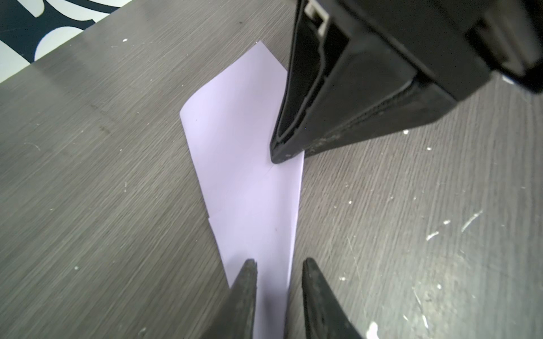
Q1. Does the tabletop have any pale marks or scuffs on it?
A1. Yes, there are pale marks and specks on the tabletop.

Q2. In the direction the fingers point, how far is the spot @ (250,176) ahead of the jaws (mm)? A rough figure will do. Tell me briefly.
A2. That'd be 70 mm.

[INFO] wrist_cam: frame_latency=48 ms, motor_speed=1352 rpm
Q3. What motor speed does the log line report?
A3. 1352 rpm

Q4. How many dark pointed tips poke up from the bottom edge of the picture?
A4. Two dark tips poke up from the bottom edge.

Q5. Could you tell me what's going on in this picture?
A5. A black mechanical-looking hand or gripper is touching a pale lavender, paper-like piece on a grey-brown tabletop, with dark gripper tips at the bottom edge and a black-and-white pattern in the top left corner.

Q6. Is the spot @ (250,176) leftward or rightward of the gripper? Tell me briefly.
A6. Easy: left.

